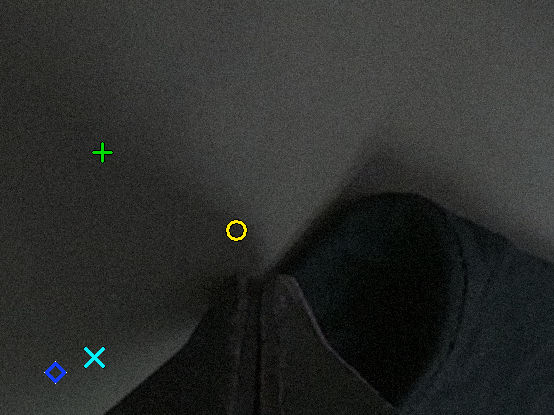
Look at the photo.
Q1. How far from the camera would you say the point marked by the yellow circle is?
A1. 14.0cm

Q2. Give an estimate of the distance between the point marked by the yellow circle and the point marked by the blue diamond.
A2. 3.6cm

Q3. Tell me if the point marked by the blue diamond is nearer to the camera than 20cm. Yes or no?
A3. Yes

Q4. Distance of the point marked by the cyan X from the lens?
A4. 13.3cm

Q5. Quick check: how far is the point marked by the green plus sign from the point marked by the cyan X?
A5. 3.7cm

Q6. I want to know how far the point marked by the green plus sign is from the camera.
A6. 11.4cm

